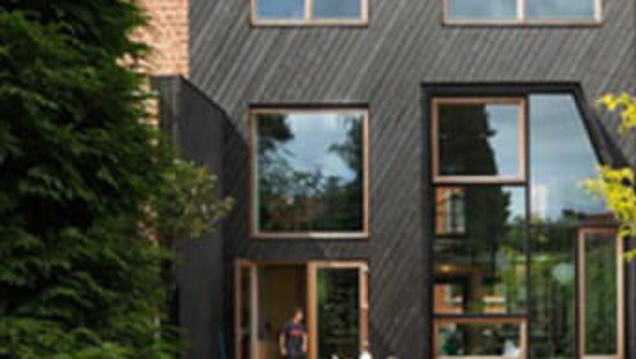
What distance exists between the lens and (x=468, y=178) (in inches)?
611

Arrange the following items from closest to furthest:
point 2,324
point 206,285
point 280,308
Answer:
1. point 2,324
2. point 206,285
3. point 280,308

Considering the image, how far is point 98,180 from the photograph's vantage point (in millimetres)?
3814

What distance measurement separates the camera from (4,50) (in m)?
3.24

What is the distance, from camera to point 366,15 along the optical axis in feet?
52.3

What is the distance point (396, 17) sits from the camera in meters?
15.8

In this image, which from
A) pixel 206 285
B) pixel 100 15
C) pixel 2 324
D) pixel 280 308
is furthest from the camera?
pixel 280 308

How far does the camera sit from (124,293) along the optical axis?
387cm

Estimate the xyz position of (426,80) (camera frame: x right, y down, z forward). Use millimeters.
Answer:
(1941, -1770, 15730)

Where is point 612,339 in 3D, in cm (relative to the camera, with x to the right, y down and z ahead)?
(507, 276, 1497)

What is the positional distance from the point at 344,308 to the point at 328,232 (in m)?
1.36

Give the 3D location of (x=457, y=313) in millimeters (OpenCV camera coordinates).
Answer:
(2429, 2316, 15356)

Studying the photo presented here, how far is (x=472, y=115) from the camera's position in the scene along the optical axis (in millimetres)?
15731

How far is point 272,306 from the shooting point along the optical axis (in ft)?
56.3

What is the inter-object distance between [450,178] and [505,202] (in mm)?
1065

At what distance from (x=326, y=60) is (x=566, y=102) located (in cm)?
436

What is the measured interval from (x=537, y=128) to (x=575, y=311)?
10.6 feet

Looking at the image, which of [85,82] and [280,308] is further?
[280,308]

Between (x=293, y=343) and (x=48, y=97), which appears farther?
(x=293, y=343)

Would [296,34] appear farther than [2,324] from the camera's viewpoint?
Yes

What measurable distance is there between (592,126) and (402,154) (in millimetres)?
3389

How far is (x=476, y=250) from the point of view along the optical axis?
50.4 ft

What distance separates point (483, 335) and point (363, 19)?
19.6 ft
